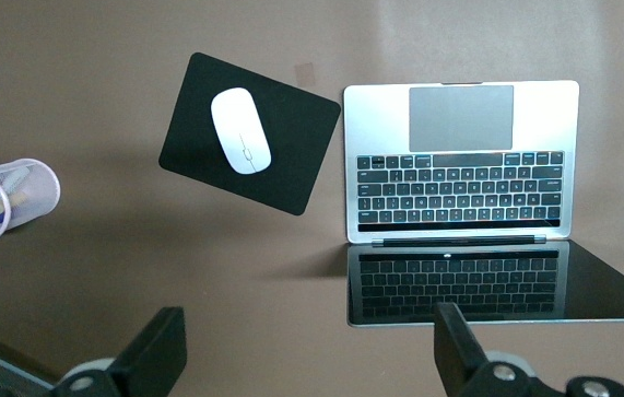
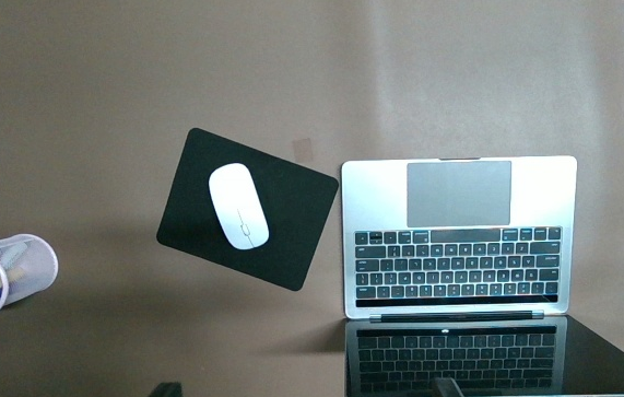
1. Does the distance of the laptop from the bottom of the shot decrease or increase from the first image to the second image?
Decrease
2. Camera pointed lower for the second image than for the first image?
No
